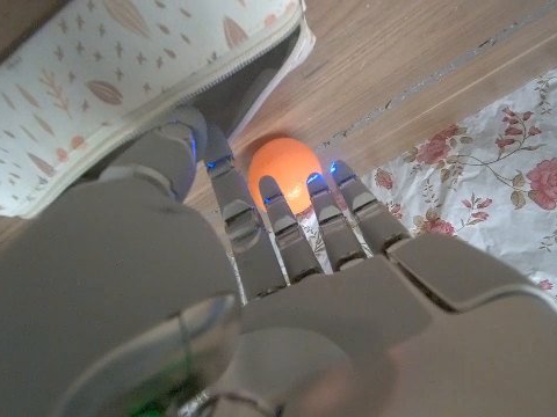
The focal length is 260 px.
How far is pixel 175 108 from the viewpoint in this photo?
121mm

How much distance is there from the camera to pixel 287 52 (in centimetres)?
12.8

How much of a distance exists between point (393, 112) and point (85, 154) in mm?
321

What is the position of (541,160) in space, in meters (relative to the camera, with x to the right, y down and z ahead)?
(0.454, -0.077, 0.408)

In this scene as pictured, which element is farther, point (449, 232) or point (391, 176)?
point (391, 176)

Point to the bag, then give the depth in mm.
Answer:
(77,80), 116 mm

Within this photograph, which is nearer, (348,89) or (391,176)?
(348,89)

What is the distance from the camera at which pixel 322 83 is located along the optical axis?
21.8cm

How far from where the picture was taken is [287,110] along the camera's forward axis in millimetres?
231

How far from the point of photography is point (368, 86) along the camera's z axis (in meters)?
0.248

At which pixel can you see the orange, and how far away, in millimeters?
(284,174), 240 millimeters

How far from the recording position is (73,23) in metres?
0.109

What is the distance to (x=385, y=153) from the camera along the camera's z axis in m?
0.473

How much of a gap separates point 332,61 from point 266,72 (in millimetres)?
86

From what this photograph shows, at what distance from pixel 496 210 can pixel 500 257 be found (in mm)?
77

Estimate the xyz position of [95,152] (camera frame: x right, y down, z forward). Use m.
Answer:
(-0.085, -0.024, 0.131)

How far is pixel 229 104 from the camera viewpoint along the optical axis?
15.0 centimetres

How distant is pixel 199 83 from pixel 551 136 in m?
0.598

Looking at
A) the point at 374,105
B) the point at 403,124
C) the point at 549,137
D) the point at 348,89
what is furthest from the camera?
the point at 549,137
